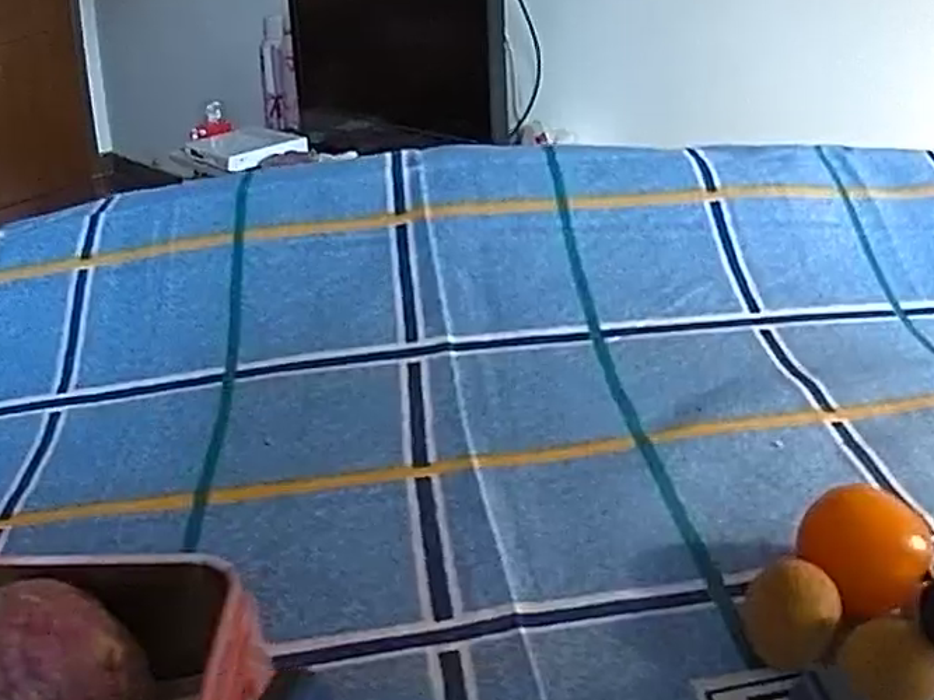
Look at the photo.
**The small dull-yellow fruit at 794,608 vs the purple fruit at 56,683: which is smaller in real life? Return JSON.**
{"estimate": "small dull-yellow fruit"}

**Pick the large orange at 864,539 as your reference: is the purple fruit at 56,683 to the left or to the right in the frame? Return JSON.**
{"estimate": "left"}

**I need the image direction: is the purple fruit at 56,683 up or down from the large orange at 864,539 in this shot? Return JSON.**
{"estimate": "down"}

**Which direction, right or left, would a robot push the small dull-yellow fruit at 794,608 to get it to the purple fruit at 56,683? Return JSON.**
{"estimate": "left"}

